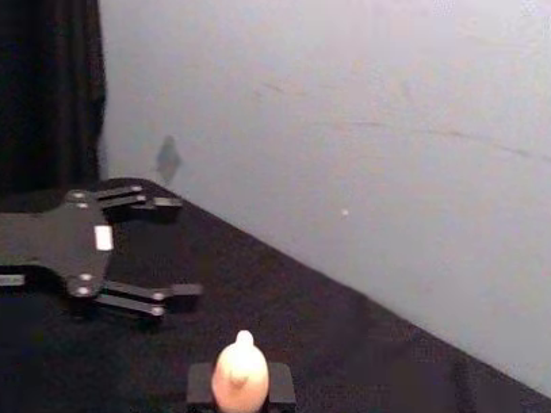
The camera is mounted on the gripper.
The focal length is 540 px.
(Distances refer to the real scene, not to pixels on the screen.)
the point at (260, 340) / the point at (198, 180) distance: 0.332 metres.
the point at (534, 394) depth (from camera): 0.420 metres.
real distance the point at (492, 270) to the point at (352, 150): 0.166 metres.
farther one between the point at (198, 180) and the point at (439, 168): The point at (198, 180).
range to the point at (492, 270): 0.451 metres.
